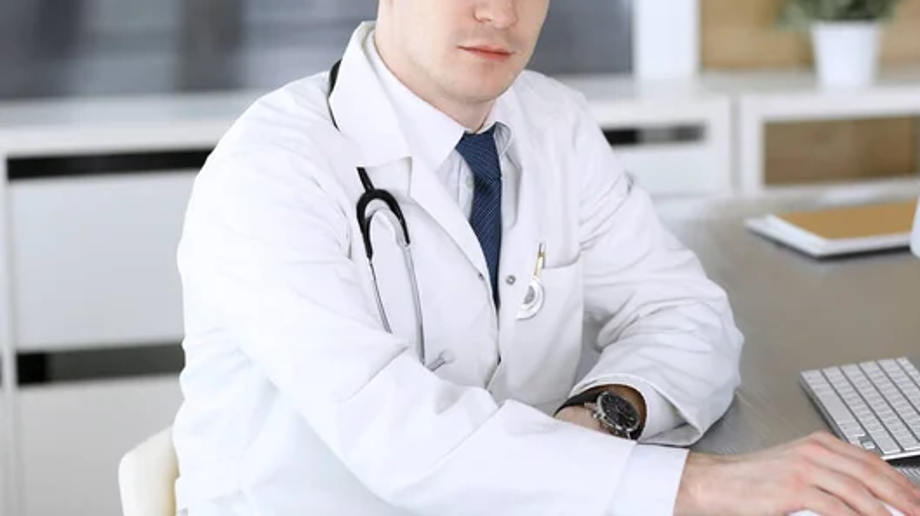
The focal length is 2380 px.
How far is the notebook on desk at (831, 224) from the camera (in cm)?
284.2
